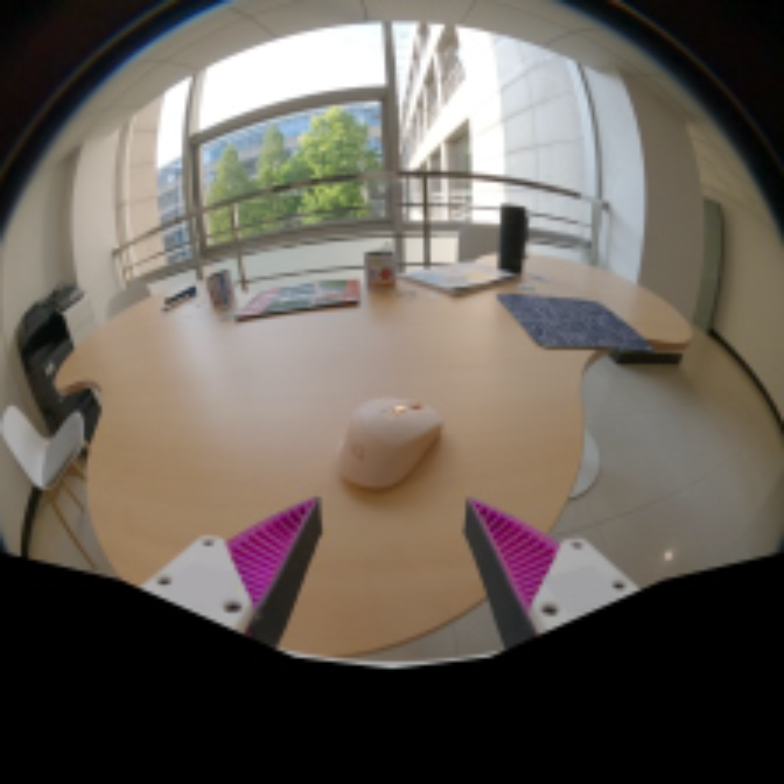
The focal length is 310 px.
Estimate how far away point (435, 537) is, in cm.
21.1
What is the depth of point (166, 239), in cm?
175.6
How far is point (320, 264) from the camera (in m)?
1.945
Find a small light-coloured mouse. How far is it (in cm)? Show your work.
Pixel: (386, 439)
Opposite edges: (344, 444), (432, 444)
Apparent span = 432 − 344 = 88 px
True span ≈ 7.7 cm
Distance from the camera = focal length × true span ÷ apparent span = 310 × 7.7 ÷ 88 = 27.1 cm
